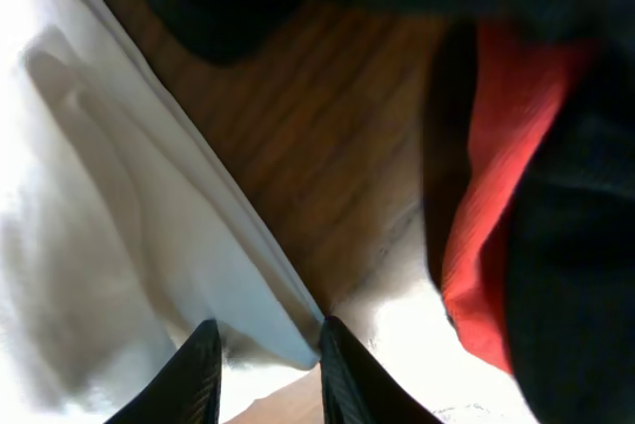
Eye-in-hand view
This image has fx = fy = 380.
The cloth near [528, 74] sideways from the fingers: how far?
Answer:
0.040 metres to the right.
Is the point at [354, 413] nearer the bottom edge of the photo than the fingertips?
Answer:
Yes.
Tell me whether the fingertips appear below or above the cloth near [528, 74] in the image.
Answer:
Below.
